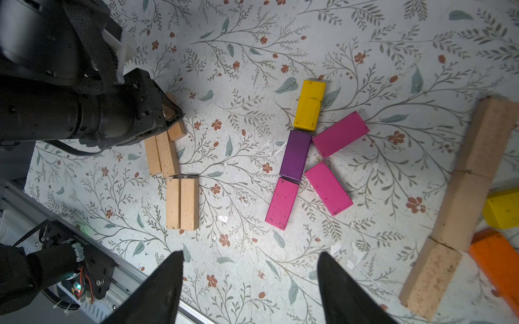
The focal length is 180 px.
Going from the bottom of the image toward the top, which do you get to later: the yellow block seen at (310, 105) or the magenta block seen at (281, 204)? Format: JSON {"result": "the yellow block"}
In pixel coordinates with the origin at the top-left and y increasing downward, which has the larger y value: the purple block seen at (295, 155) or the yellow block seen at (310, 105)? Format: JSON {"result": "the purple block"}
